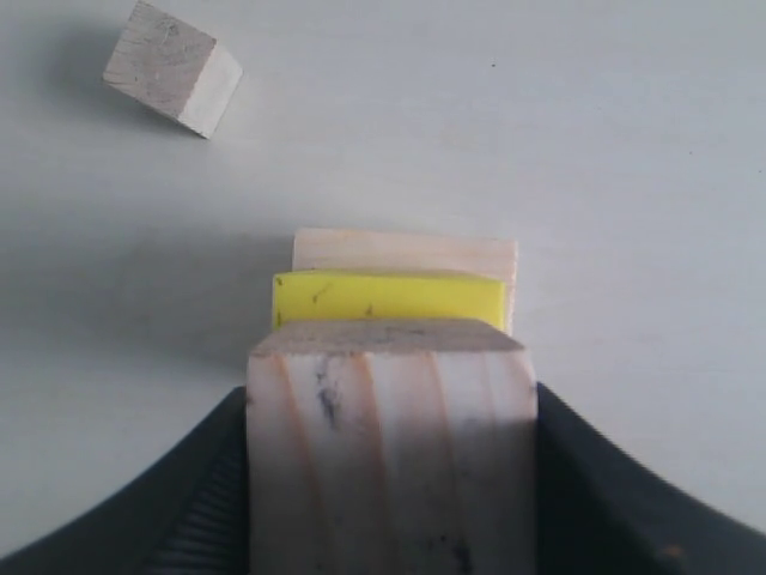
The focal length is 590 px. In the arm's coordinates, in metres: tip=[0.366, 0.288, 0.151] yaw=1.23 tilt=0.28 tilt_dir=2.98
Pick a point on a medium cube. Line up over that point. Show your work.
Medium cube: pixel (391, 455)
Where the gripper would land: (388, 430)
Gap right in the picture ≈ 0.001 m
Gap up in the picture ≈ 0.003 m
Picture right, in the arm's axes = (cos(yaw), sin(yaw)) = (cos(1.23), sin(1.23)) = (0.334, 0.942)
Picture up, in the arm's axes = (-sin(yaw), cos(yaw)) = (-0.942, 0.334)
Move = gap right × picture right + gap up × picture up = 0.001 × (0.334, 0.942) + 0.003 × (-0.942, 0.334) = (-0.002, 0.002) m
Goal = tip + move = (0.366, 0.288) + (-0.002, 0.002) = (0.364, 0.290) m
Distance to move = √((-0.002)² + 0.002²) = 0.003 m
Lined up to begin with (within 0.02 m)? 0.003 < 0.02, so yes
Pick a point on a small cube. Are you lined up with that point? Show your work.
Small cube: pixel (174, 67)
Where the gripper would land: (388, 430)
Gap right in the picture ≈ -0.094 m
Gap up in the picture ≈ 0.104 m
Picture right, in the arm's axes = (cos(yaw), sin(yaw)) = (cos(1.23), sin(1.23)) = (0.334, 0.942)
Picture up, in the arm's axes = (-sin(yaw), cos(yaw)) = (-0.942, 0.334)
Move = gap right × picture right + gap up × picture up = -0.094 × (0.334, 0.942) + 0.104 × (-0.942, 0.334) = (-0.129, -0.054) m
Goal = tip + move = (0.366, 0.288) + (-0.129, -0.054) = (0.237, 0.234) m
Distance to move = √((-0.129)² + (-0.054)²) = 0.140 m
Lined up (within 0.02 m)? 0.140 ≥ 0.02, so no
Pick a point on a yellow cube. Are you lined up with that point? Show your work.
Yellow cube: pixel (385, 301)
Where the gripper would land: (388, 430)
Gap right in the picture ≈ -0.001 m
Gap up in the picture ≈ 0.022 m
Picture right, in the arm's axes = (cos(yaw), sin(yaw)) = (cos(1.23), sin(1.23)) = (0.334, 0.942)
Picture up, in the arm's axes = (-sin(yaw), cos(yaw)) = (-0.942, 0.334)
Move = gap right × picture right + gap up × picture up = -0.001 × (0.334, 0.942) + 0.022 × (-0.942, 0.334) = (-0.021, 0.006) m
Goal = tip + move = (0.366, 0.288) + (-0.021, 0.006) = (0.345, 0.294) m
Distance to move = √((-0.021)² + 0.006²) = 0.022 m
Lined up (within 0.02 m)? 0.022 ≥ 0.02, so no
